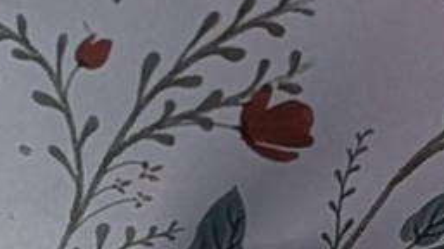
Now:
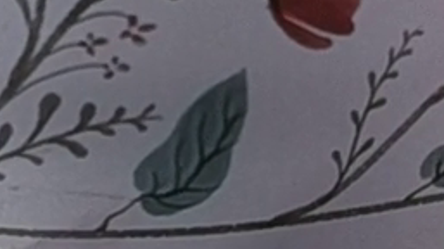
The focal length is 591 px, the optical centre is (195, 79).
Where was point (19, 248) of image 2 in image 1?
out of view
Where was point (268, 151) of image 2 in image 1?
[270, 241]
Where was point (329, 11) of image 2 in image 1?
[289, 131]
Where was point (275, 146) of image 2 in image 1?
[274, 236]
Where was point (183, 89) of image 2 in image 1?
[194, 207]
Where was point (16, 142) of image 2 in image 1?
out of view
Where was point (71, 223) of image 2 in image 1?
out of view
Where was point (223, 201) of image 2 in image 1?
out of view
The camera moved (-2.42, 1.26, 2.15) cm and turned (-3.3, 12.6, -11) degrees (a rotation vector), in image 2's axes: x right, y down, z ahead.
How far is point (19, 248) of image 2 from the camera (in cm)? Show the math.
Same point in image 1: out of view, so can't triangulate
Estimated depth ≈ 8.6 cm
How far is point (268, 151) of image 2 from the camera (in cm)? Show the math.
Same point in image 1: (270, 241)
Lens distortion: too large to triangulate
Estimated depth ≈ 8.0 cm
